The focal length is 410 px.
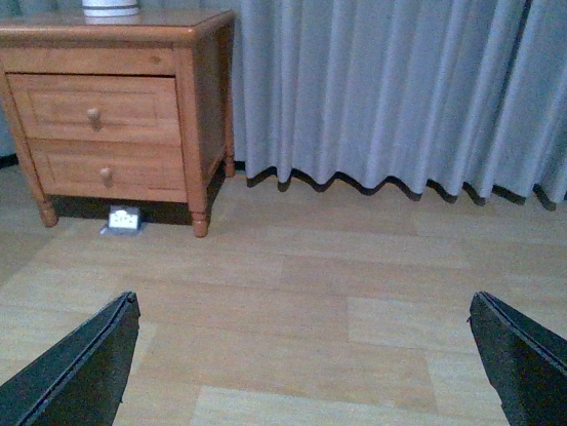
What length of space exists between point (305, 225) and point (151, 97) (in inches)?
20.18

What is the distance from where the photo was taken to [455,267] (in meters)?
0.979

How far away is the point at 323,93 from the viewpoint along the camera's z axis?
3.758 feet

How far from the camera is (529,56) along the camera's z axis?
3.357ft

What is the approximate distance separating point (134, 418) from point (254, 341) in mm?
244

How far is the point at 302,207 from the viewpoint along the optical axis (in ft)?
3.934

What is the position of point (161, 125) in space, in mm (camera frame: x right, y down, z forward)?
(-267, -191, 884)

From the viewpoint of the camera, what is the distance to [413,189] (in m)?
1.255

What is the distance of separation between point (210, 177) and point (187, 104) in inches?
9.14

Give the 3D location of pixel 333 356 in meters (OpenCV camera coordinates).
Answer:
(0.092, 0.263, 0.749)

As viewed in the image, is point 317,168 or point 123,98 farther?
point 317,168

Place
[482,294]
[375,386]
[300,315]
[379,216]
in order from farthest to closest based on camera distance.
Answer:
[379,216], [300,315], [375,386], [482,294]

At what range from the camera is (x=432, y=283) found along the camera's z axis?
927 mm

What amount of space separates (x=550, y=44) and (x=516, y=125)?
21.1cm

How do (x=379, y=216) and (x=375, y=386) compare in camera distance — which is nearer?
(x=375, y=386)

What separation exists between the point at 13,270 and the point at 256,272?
57.0 cm

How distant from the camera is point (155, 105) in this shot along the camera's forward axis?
862 millimetres

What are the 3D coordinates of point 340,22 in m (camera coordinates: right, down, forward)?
(0.143, -0.475, 1.020)

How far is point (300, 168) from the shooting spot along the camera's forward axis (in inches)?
50.79

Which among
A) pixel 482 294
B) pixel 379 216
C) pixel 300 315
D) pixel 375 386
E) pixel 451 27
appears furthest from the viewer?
pixel 379 216

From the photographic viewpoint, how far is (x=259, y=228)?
1100 millimetres

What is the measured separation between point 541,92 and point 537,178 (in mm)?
270
